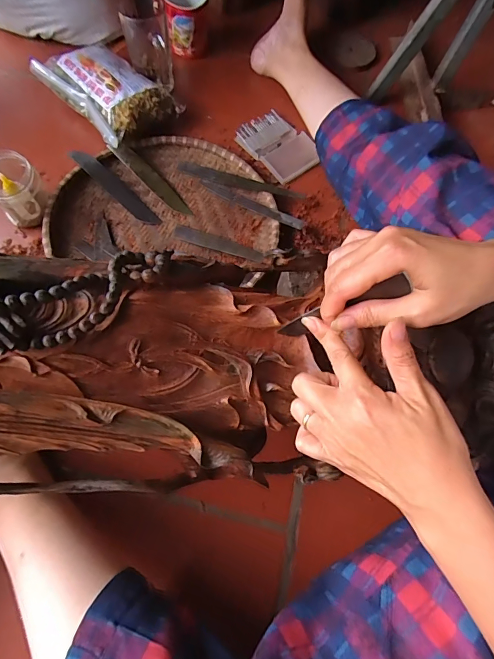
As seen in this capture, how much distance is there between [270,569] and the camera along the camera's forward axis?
1.461 feet

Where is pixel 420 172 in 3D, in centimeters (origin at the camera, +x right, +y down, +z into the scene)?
(21.1, -19.1, 47.0)

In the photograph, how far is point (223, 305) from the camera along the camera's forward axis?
32.4 centimetres

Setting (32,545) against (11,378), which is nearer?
(11,378)

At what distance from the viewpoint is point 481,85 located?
73.2 centimetres

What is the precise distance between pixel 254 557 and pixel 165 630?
0.568ft

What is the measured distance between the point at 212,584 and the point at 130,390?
0.28 m

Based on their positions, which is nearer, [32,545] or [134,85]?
[32,545]

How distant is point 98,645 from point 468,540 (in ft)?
0.87

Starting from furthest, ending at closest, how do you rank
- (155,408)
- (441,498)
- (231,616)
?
(231,616)
(155,408)
(441,498)

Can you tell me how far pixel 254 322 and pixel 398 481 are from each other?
0.16 meters

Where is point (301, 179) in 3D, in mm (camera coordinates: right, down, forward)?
(92, -255, 658)

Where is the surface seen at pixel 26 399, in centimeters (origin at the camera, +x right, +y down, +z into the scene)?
(-14.7, 4.7, 25.9)

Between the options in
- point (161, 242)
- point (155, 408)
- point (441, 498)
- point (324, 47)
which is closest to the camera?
point (441, 498)

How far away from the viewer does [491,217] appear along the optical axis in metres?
0.43

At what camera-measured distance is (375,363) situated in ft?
1.02

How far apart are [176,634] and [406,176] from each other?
0.54m

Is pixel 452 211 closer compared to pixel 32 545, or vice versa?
pixel 32 545

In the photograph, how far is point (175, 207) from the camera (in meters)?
0.62

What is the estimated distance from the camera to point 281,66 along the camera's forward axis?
0.71 m

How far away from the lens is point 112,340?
29.2cm

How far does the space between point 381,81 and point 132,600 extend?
2.753 feet

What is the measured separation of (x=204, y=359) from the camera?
11.99 inches
